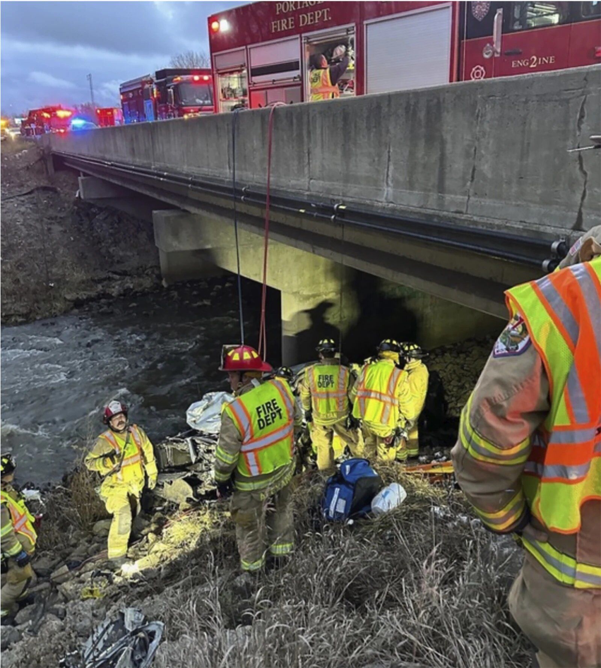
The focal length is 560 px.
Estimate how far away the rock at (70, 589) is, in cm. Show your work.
Edge pixels: (60, 593), (79, 584)
True size ≈ 18.7 cm
Apparent size = sqrt((79 - 60)^2 + (593 - 584)^2) = 21 px
Distance from the camera = focal length * true size / apparent size = 560 * 18.7 / 21 = 498.7 cm
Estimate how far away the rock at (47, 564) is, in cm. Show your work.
Edge pixels: (32, 562), (61, 562)
True size ≈ 28.6 cm
Apparent size = 61 - 32 = 29 px
Distance from the camera = focal length * true size / apparent size = 560 * 28.6 / 29 = 552.3 cm
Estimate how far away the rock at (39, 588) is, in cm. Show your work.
Edge pixels: (28, 592), (50, 584)
True size ≈ 21.6 cm
Apparent size = sqrt((50 - 28)^2 + (592 - 584)^2) = 23 px
Distance from the camera = focal length * true size / apparent size = 560 * 21.6 / 23 = 525.9 cm
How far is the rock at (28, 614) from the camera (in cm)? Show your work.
Edge pixels: (16, 614), (38, 614)
True size ≈ 19.2 cm
Apparent size = 38 - 16 = 22 px
Distance from the camera = focal length * true size / apparent size = 560 * 19.2 / 22 = 488.7 cm
